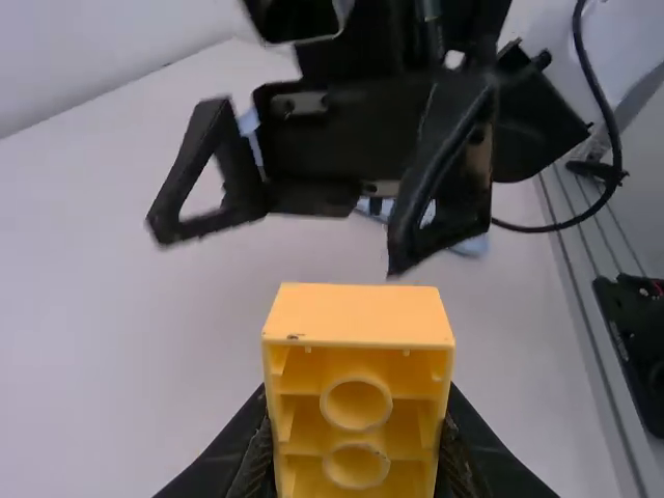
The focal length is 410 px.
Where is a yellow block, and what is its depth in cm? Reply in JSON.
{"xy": [358, 357], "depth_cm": 7.4}
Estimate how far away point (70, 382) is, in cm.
26.9
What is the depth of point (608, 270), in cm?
54.9
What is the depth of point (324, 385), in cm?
7.5
